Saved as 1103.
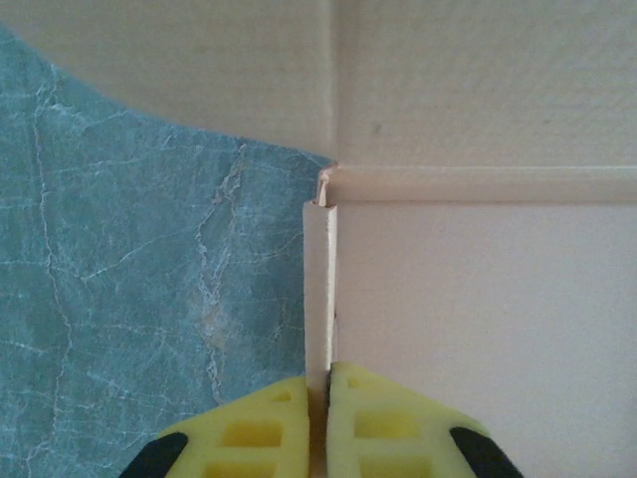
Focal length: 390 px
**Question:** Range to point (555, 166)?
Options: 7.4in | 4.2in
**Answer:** 4.2in

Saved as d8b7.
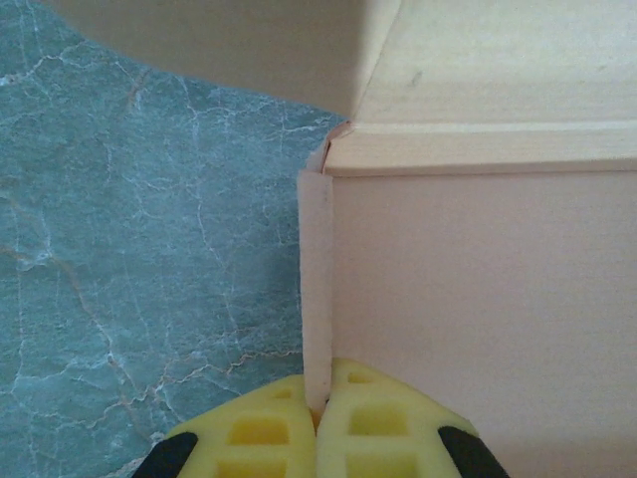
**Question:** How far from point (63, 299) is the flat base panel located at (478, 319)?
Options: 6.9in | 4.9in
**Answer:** 4.9in

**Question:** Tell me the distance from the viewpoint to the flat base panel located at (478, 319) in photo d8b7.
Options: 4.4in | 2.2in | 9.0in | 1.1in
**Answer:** 4.4in

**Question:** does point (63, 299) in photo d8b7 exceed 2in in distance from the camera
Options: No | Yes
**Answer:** Yes

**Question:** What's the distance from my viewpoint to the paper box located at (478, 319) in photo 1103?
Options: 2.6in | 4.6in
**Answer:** 4.6in

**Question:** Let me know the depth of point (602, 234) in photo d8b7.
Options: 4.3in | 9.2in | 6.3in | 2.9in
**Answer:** 4.3in

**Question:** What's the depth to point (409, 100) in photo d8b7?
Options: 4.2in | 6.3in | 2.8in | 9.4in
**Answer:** 4.2in

